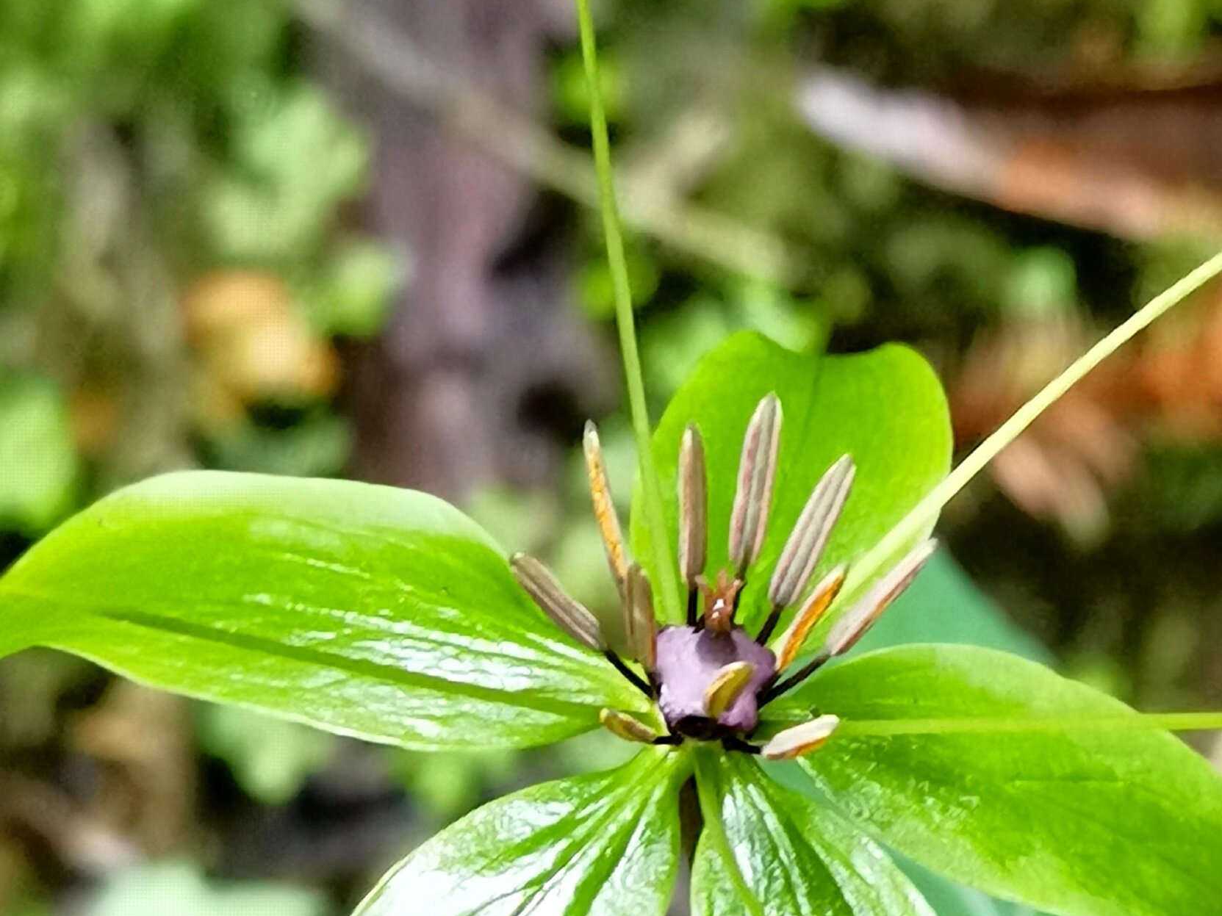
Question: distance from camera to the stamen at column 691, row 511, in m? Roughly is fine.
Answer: 0.11

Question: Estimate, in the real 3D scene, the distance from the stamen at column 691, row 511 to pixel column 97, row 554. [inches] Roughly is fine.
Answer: 1

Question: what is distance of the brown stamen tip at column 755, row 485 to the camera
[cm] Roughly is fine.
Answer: 11

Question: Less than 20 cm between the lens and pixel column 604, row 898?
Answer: Yes.

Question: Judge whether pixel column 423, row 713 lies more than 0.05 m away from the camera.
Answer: Yes.

